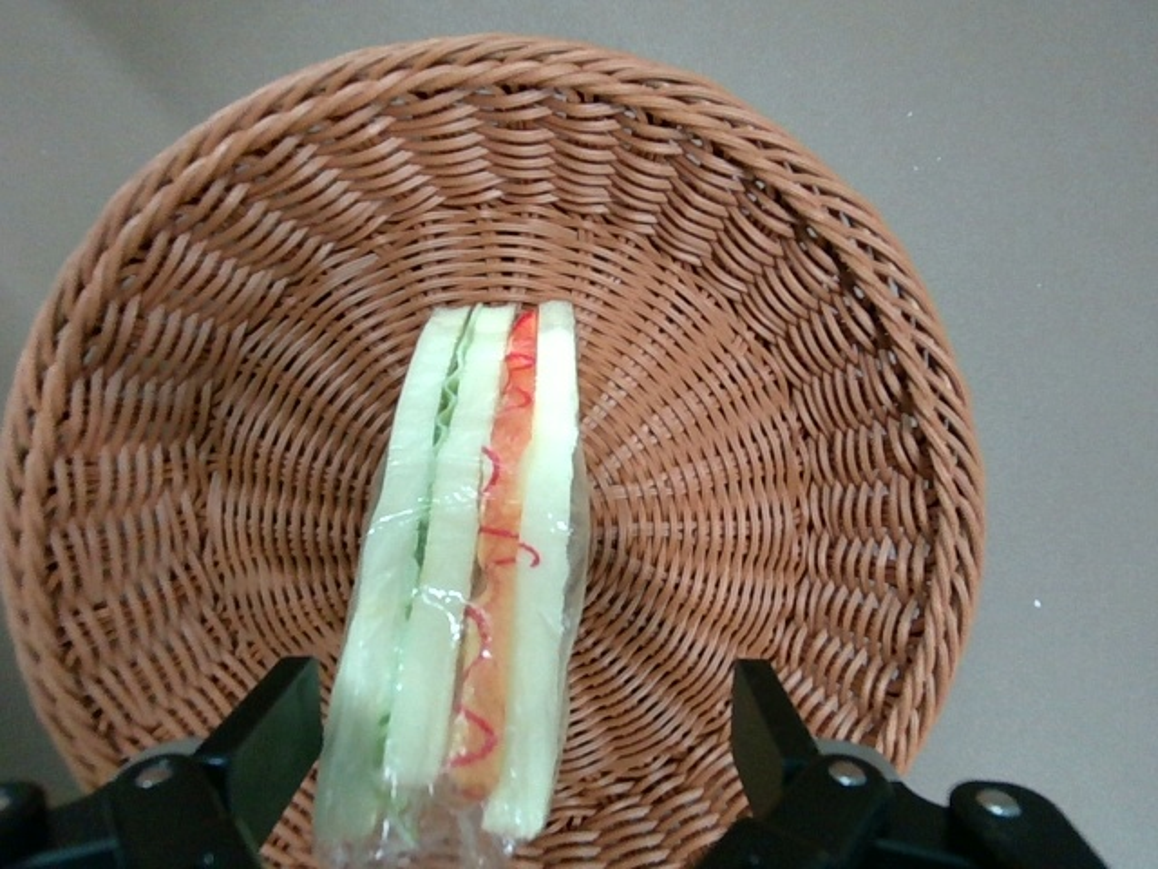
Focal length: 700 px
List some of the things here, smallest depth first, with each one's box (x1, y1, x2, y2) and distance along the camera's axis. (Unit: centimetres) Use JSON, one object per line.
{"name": "wrapped sandwich", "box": [315, 302, 588, 867], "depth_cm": 14.6}
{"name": "brown wicker basket", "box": [0, 36, 982, 867], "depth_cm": 25.0}

